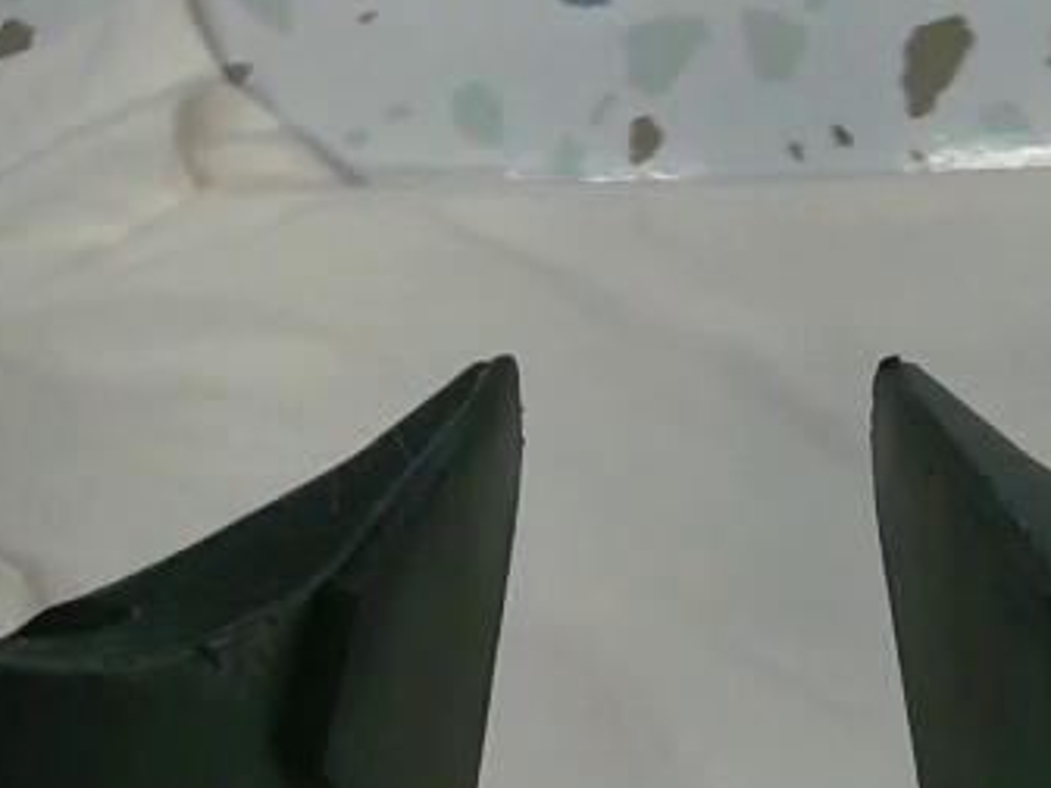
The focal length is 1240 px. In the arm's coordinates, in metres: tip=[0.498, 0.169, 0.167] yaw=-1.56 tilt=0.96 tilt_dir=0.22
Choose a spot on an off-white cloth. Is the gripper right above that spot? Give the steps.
Off-white cloth: at (92, 311)
Spot straight below the gripper: (885, 352)
Offset right in the picture ≈ -0.230 m
Offset up in the picture ≈ 0.010 m
Picture right, in the arm's axes = (cos(yaw), sin(yaw)) = (cos(-1.56), sin(-1.56)) = (0.011, -1.000)
Picture up, in the arm's axes = (-sin(yaw), cos(yaw)) = (1.000, 0.011)
Move = offset right × picture right + offset up × picture up = -0.230 × (0.011, -1.000) + 0.010 × (1.000, 0.011) = (0.007, 0.230) m
Target = tip + move = (0.498, 0.169) + (0.007, 0.230) = (0.505, 0.399) m
Length of the move = √(0.007² + 0.230²) = 0.230 m
Lined up (within 0.02 m)? 0.230 ≥ 0.02, so no
